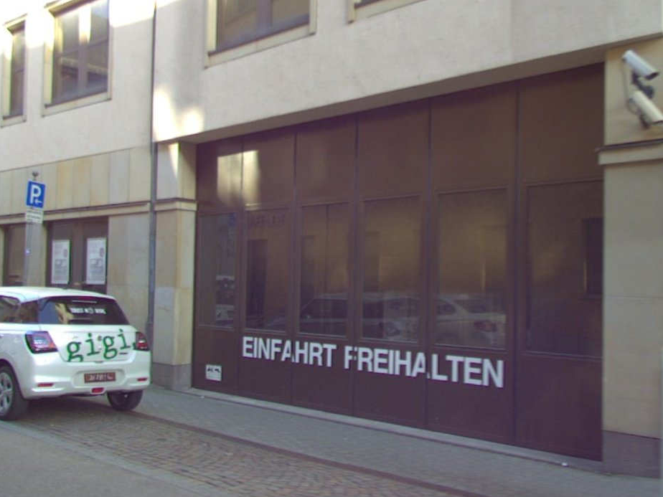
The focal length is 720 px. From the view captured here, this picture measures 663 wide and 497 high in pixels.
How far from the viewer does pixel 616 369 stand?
695 centimetres

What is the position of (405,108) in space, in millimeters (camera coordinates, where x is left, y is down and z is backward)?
(-962, -1766, -9347)

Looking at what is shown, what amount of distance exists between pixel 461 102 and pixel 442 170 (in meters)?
0.84

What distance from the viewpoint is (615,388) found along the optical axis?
7.38 m

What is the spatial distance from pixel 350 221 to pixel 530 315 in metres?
2.88

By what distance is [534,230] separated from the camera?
8.07m

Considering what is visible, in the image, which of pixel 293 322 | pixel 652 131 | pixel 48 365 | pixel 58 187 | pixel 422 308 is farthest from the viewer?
pixel 58 187

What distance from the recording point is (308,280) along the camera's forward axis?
10430 mm

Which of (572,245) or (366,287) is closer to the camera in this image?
(572,245)

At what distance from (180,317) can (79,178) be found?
3884 millimetres

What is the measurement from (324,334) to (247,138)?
337 centimetres

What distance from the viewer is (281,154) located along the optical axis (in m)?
10.8

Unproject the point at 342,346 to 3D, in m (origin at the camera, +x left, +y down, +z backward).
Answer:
(-0.15, 1.32, -9.81)

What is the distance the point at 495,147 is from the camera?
838 centimetres

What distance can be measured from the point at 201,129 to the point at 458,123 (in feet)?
14.5

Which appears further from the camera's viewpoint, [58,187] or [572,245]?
[58,187]

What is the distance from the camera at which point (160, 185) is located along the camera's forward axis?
40.1 feet

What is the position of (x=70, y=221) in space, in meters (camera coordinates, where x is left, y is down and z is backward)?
(5.13, -0.52, -14.01)

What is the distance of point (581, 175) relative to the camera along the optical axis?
7.74 m

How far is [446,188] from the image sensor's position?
29.2 ft

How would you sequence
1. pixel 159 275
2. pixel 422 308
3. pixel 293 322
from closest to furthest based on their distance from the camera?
1. pixel 422 308
2. pixel 293 322
3. pixel 159 275

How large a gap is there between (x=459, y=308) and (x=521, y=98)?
8.23 feet

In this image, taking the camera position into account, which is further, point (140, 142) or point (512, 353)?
point (140, 142)
